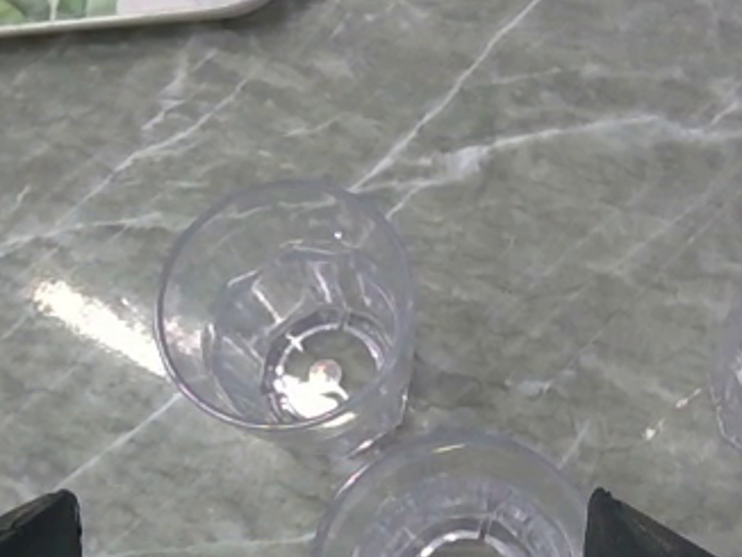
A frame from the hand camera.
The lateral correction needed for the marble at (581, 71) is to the right.
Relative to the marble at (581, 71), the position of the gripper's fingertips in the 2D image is lower.
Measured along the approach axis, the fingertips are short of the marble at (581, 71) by 27.5 centimeters.
